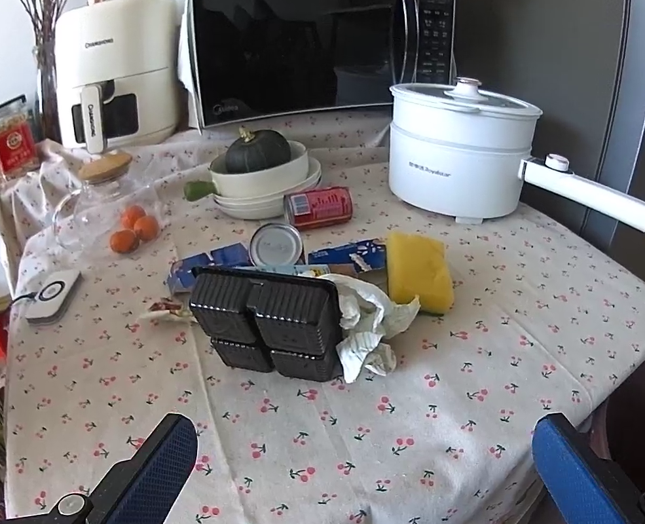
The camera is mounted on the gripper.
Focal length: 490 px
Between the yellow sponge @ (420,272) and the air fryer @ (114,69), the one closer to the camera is the yellow sponge.
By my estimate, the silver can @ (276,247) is 14.7 inches from the camera.
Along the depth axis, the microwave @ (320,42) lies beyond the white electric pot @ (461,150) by 3.3 inches.
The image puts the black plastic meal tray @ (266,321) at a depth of 10.7 inches.
